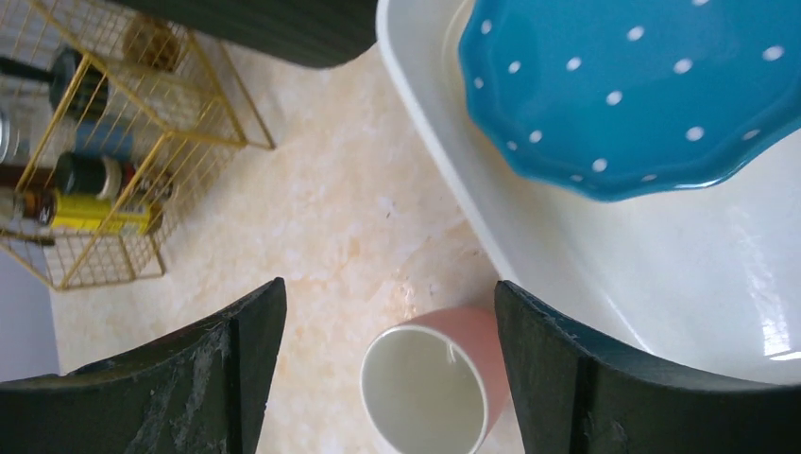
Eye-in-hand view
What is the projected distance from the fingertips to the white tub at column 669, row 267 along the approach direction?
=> That'd be 6.5 centimeters.
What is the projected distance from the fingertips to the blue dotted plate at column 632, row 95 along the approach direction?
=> That'd be 12.9 centimeters.
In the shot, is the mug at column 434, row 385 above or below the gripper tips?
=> In the shot, the mug at column 434, row 385 is below the gripper tips.
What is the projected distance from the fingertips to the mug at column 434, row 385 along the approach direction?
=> That'd be 2.2 centimeters.
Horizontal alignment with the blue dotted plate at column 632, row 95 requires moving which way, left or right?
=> My answer: right.
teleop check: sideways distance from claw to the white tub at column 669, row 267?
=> Estimate: 17.2 centimeters to the right.
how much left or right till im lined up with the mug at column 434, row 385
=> 2.8 centimeters to the right, roughly.
